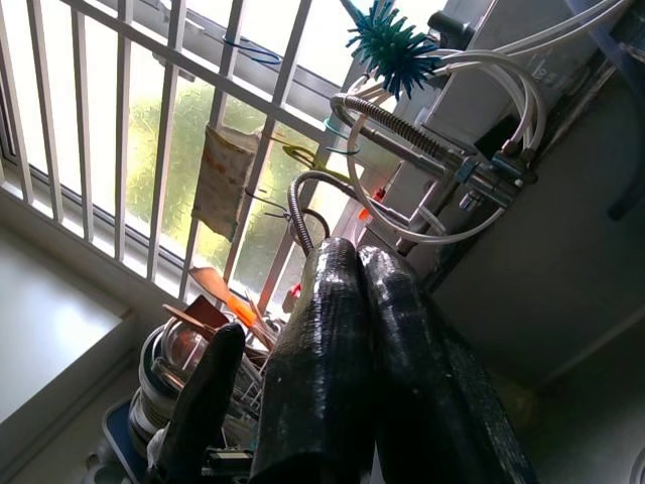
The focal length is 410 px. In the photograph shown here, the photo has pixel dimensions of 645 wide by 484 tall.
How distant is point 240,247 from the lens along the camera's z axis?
2.860ft

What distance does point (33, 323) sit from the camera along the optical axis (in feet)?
3.448

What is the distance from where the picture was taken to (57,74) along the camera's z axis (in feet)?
2.937

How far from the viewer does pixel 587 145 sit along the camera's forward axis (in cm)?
42.6

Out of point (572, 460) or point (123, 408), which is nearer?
point (572, 460)

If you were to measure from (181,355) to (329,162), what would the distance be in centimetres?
54.2

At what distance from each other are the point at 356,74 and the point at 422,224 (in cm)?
23.5

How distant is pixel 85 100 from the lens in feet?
2.792

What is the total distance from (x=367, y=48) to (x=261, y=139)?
35.8 cm

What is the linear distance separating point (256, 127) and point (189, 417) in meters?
0.591

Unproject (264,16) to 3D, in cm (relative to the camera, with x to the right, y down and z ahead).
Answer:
(-8.8, -34.7, 62.9)

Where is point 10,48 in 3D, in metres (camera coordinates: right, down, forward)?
(-0.712, -0.428, 0.915)

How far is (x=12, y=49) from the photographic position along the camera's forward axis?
3.005 ft

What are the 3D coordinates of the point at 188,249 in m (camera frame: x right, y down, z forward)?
(-0.307, 0.033, 0.929)

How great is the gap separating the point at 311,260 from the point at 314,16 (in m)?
0.607

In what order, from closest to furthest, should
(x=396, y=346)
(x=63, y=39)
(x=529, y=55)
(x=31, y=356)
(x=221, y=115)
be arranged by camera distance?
(x=396, y=346)
(x=529, y=55)
(x=221, y=115)
(x=63, y=39)
(x=31, y=356)

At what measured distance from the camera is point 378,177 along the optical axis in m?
0.657

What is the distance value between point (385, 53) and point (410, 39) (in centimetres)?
2.5

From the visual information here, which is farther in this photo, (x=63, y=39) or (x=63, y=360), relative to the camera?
(x=63, y=360)

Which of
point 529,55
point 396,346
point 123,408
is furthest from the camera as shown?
point 123,408

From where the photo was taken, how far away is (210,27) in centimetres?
67.8

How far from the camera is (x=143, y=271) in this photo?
1060 mm
